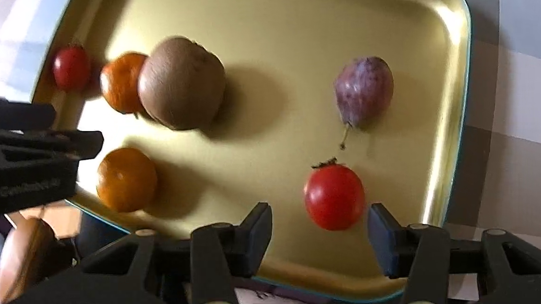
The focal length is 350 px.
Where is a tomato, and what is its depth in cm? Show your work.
Location: (334, 191)
Opposite edges: (334, 163), (334, 230)
Apparent size = 230 - 163 = 67 px
Real size ≈ 3.7 cm
Depth = focal length · real size / apparent size = 350 · 3.7 / 67 = 19.3 cm
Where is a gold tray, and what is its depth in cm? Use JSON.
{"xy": [282, 12], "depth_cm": 23.9}
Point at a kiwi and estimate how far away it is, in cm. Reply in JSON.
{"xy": [181, 79], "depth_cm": 18.7}
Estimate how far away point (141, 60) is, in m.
0.209
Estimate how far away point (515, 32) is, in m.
0.227
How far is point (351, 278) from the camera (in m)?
0.199
